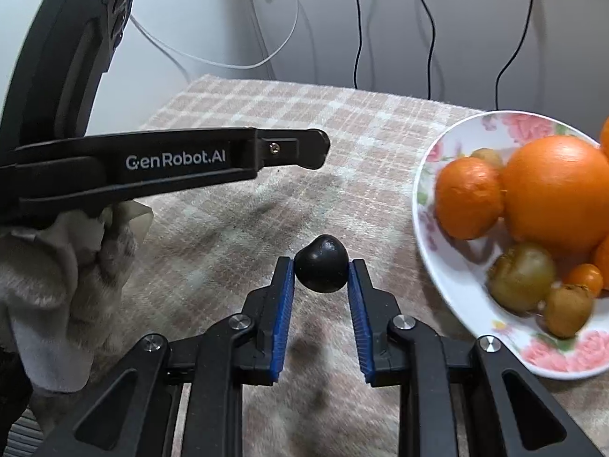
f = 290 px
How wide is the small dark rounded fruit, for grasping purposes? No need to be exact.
0.02 meters
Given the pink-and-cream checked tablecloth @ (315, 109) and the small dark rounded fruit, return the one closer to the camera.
the small dark rounded fruit
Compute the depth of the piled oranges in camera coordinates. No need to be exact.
0.09 meters
